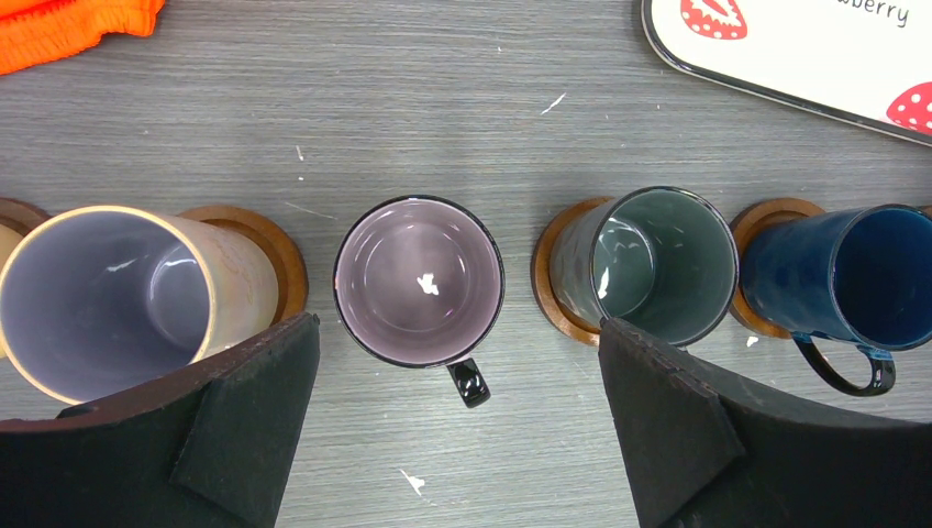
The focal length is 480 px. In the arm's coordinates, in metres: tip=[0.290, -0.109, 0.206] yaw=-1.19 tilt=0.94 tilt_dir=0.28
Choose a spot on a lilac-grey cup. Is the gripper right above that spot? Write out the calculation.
Lilac-grey cup: pixel (419, 274)
Where the gripper would land: (423, 308)
Offset right in the picture ≈ -0.002 m
Offset up in the picture ≈ 0.024 m
Picture right, in the arm's axes = (cos(yaw), sin(yaw)) = (cos(-1.19), sin(-1.19)) = (0.372, -0.928)
Picture up, in the arm's axes = (-sin(yaw), cos(yaw)) = (0.928, 0.372)
Move = offset right · picture right + offset up · picture up = -0.002 · (0.372, -0.928) + 0.024 · (0.928, 0.372) = (0.022, 0.011) m
New position = tip + move = (0.290, -0.109) + (0.022, 0.011) = (0.312, -0.098) m
Distance to move = √(0.022² + 0.011²) = 0.025 m
Lined up (within 0.02 m)? 0.025 ≥ 0.02, so no
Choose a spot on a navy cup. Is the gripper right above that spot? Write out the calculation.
Navy cup: pixel (800, 275)
Where the gripper would land: (423, 308)
Offset right in the picture ≈ 0.239 m
Offset up in the picture ≈ 0.023 m
Picture right, in the arm's axes = (cos(yaw), sin(yaw)) = (cos(-1.19), sin(-1.19)) = (0.372, -0.928)
Picture up, in the arm's axes = (-sin(yaw), cos(yaw)) = (0.928, 0.372)
Move = offset right · picture right + offset up · picture up = 0.239 · (0.372, -0.928) + 0.023 · (0.928, 0.372) = (0.110, -0.213) m
New position = tip + move = (0.290, -0.109) + (0.110, -0.213) = (0.400, -0.322) m
Distance to move = √(0.110² + (-0.213)²) = 0.240 m
Lined up (within 0.02 m)? 0.240 ≥ 0.02, so no
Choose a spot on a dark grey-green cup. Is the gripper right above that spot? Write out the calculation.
Dark grey-green cup: pixel (645, 253)
Where the gripper would land: (423, 308)
Offset right in the picture ≈ 0.164 m
Offset up in the picture ≈ 0.040 m
Picture right, in the arm's axes = (cos(yaw), sin(yaw)) = (cos(-1.19), sin(-1.19)) = (0.372, -0.928)
Picture up, in the arm's axes = (-sin(yaw), cos(yaw)) = (0.928, 0.372)
Move = offset right · picture right + offset up · picture up = 0.164 · (0.372, -0.928) + 0.040 · (0.928, 0.372) = (0.098, -0.137) m
New position = tip + move = (0.290, -0.109) + (0.098, -0.137) = (0.388, -0.246) m
Distance to move = √(0.098² + (-0.137)²) = 0.168 m
Lined up (within 0.02 m)? 0.168 ≥ 0.02, so no
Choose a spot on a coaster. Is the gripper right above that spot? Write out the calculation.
Coaster: pixel (775, 211)
Where the gripper would land: (423, 308)
Offset right in the picture ≈ 0.270 m
Offset up in the picture ≈ 0.074 m
Picture right, in the arm's axes = (cos(yaw), sin(yaw)) = (cos(-1.19), sin(-1.19)) = (0.372, -0.928)
Picture up, in the arm's axes = (-sin(yaw), cos(yaw)) = (0.928, 0.372)
Move = offset right · picture right + offset up · picture up = 0.270 · (0.372, -0.928) + 0.074 · (0.928, 0.372) = (0.169, -0.223) m
New position = tip + move = (0.290, -0.109) + (0.169, -0.223) = (0.459, -0.332) m
Distance to move = √(0.169² + (-0.223)²) = 0.280 m
Lined up (within 0.02 m)? 0.280 ≥ 0.02, so no
